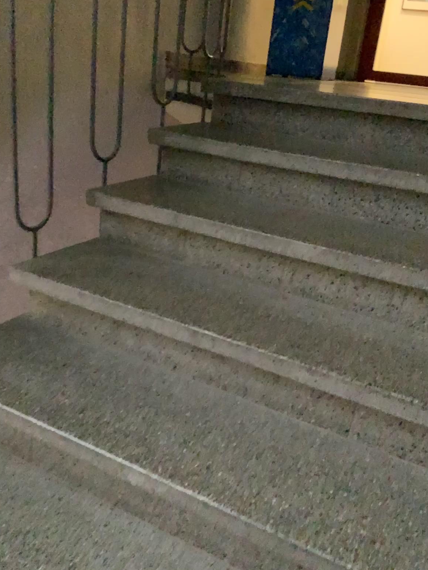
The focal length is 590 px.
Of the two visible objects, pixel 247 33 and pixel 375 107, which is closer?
pixel 375 107

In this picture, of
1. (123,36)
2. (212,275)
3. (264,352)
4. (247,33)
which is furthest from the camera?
(247,33)

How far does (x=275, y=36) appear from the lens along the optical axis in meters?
3.62

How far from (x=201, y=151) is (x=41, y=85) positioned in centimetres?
63

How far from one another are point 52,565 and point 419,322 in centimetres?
95

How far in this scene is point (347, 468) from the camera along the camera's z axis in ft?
3.86

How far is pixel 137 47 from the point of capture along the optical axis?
2811 millimetres

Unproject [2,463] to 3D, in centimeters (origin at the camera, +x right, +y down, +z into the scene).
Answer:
(-48, 40, 130)

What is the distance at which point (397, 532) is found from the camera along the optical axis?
1.02m

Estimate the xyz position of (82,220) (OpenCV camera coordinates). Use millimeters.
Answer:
(-565, -277, 2514)

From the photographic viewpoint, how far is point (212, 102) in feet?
7.08

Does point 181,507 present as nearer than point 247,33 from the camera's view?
Yes

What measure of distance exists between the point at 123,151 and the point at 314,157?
1.20 metres

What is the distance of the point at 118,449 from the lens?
1.15 m

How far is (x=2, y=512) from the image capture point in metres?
1.18

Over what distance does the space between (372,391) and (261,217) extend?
2.27ft

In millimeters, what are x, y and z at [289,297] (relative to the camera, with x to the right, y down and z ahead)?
(195, 34, 1533)

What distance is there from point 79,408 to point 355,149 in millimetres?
1199

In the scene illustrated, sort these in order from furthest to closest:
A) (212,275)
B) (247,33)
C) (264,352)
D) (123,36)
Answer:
(247,33)
(123,36)
(212,275)
(264,352)

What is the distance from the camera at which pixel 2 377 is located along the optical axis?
1.34 metres

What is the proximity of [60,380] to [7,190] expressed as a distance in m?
0.91

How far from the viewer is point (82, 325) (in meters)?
1.55

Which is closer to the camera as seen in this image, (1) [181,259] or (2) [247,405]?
(2) [247,405]
